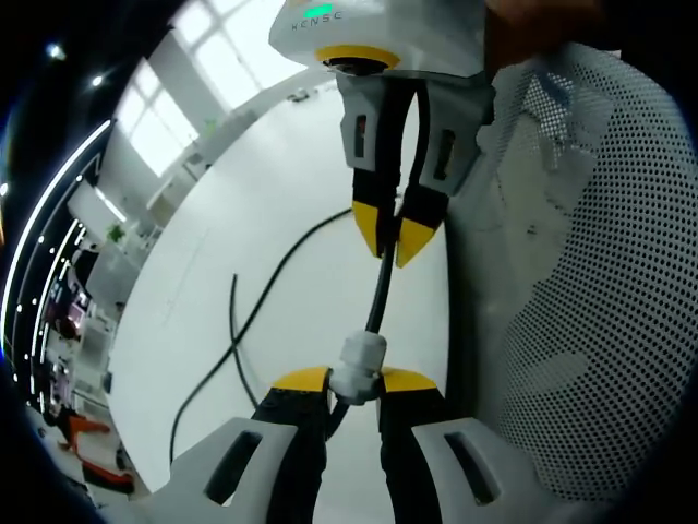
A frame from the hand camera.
Tell me the distance between the camera and pixel (365, 79). -> around 3.8 in
What depth does the camera see pixel (409, 154) at? -> around 15.0 in
Of pixel (387, 255) and pixel (520, 284), which sits deeper in the scene? -> pixel (520, 284)
Okay, pixel (509, 271) versus pixel (260, 100): which one's closer to the camera? -> pixel (509, 271)
From where this photo was taken, how far away is pixel (204, 116)? -> around 82.3 in
How distant is pixel (365, 79) from pixel (204, 116)? -> around 131.8 in
